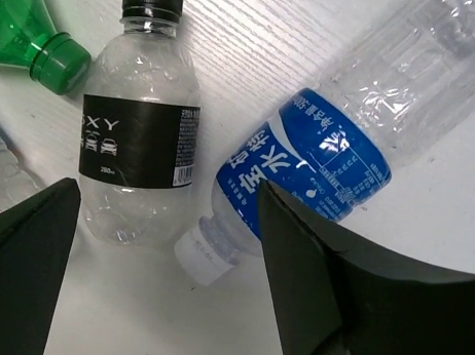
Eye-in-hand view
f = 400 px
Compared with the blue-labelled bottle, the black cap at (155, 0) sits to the left in the photo.
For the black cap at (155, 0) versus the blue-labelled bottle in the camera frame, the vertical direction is up.
